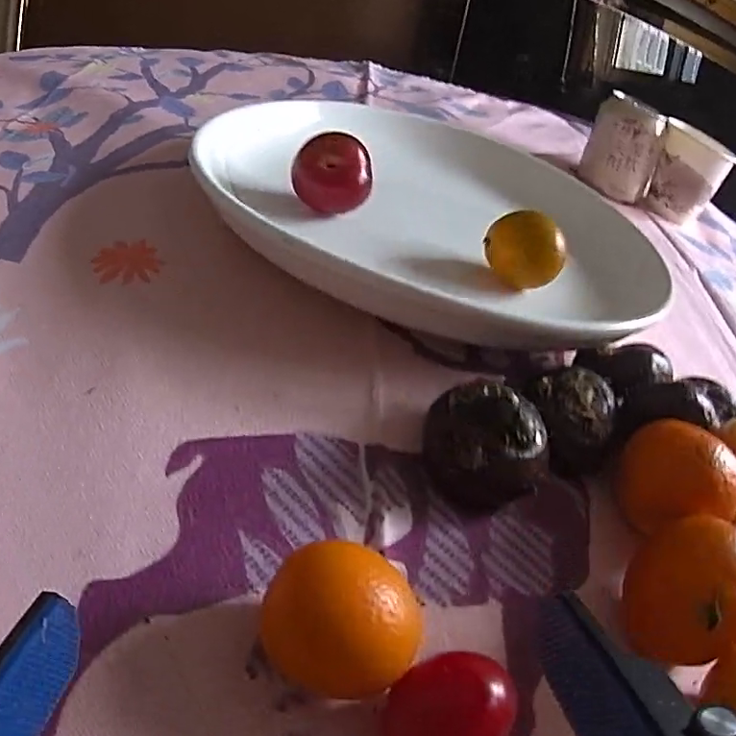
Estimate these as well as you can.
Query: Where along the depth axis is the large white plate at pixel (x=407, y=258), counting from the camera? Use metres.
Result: 0.264
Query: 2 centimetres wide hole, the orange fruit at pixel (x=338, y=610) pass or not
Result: no
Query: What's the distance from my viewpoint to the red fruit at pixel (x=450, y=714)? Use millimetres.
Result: 112
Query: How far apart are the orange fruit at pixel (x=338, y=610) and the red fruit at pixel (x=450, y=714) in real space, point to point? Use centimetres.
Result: 3.3
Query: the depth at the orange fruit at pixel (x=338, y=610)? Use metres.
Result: 0.116
